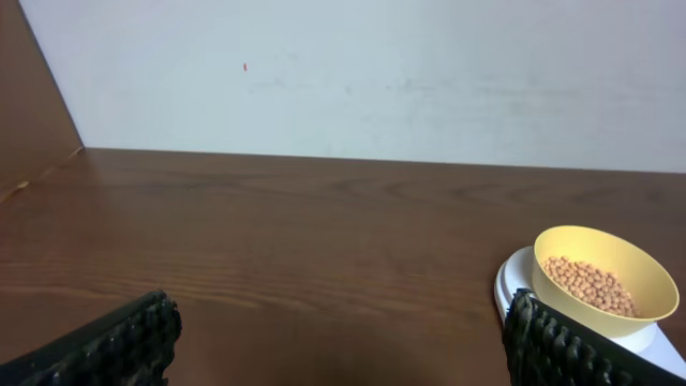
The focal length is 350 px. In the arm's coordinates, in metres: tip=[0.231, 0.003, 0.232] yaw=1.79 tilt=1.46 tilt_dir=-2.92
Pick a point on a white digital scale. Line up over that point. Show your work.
White digital scale: at (646, 342)
Going straight down, the gripper lands: below the image
Error right in the image ≈ 0.288 m
Error up in the image ≈ 0.137 m
Image right, in the arm's axes = (cos(yaw), sin(yaw)) = (cos(1.79), sin(1.79)) = (-0.217, 0.976)
Image up, in the arm's axes = (-sin(yaw), cos(yaw)) = (-0.976, -0.217)
Move = error right * image right + error up * image up = 0.288 * (-0.217, 0.976) + 0.137 * (-0.976, -0.217) = (-0.196, 0.251) m
New position = tip + move = (0.231, 0.003) + (-0.196, 0.251) = (0.035, 0.254) m
Length of the move = sqrt((-0.196)^2 + 0.251^2) = 0.318 m
Lined up before moving (within 0.02 m)? 0.318 >= 0.02, so no
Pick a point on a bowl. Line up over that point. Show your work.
Bowl: at (590, 246)
Going straight down, the gripper lands: below the image
Error right in the image ≈ 0.270 m
Error up in the image ≈ 0.226 m
Image right, in the arm's axes = (cos(yaw), sin(yaw)) = (cos(1.79), sin(1.79)) = (-0.217, 0.976)
Image up, in the arm's axes = (-sin(yaw), cos(yaw)) = (-0.976, -0.217)
Move = error right * image right + error up * image up = 0.270 * (-0.217, 0.976) + 0.226 * (-0.976, -0.217) = (-0.279, 0.214) m
New position = tip + move = (0.231, 0.003) + (-0.279, 0.214) = (-0.048, 0.217) m
Length of the move = sqrt((-0.279)^2 + 0.214^2) = 0.352 m
Lined up before moving (within 0.02 m)? 0.352 >= 0.02, so no
